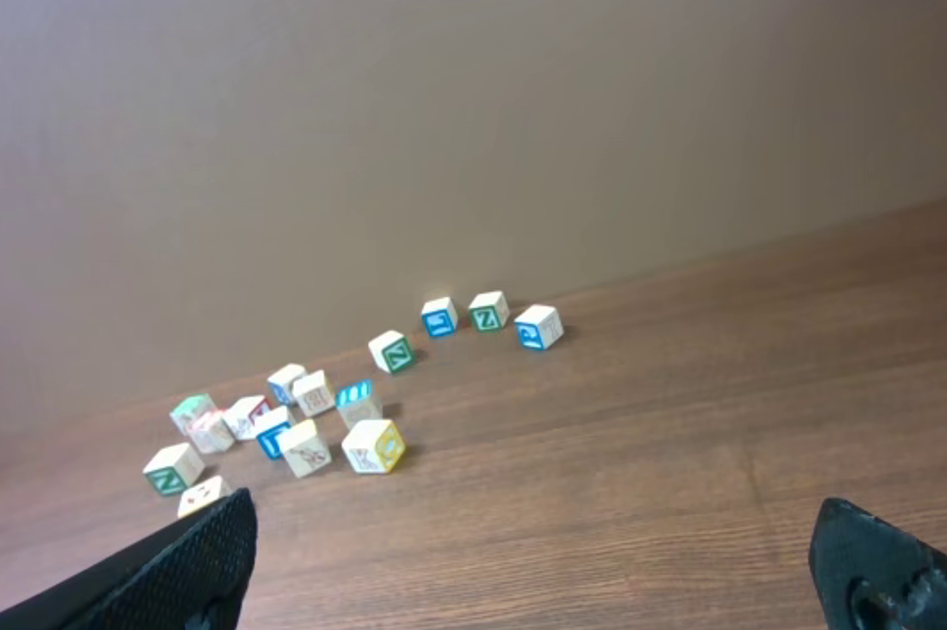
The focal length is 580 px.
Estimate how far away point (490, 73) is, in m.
0.544
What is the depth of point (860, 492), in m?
0.300
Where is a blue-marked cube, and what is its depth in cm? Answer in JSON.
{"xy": [438, 314], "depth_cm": 62.1}
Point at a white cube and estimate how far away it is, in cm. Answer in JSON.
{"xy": [303, 447], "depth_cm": 46.0}
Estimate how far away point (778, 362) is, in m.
0.419
